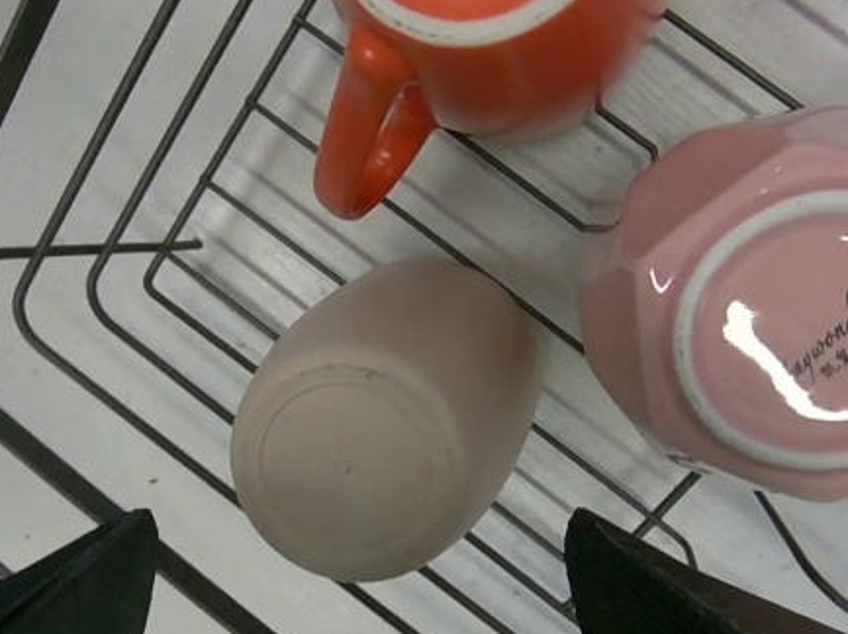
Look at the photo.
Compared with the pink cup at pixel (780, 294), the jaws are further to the left in the image.
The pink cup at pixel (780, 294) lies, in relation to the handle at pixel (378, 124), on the right side of it in the image.
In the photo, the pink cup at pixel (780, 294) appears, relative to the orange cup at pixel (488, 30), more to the right.
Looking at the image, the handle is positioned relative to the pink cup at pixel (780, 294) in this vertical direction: up.
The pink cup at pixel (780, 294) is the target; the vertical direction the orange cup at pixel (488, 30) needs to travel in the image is down.
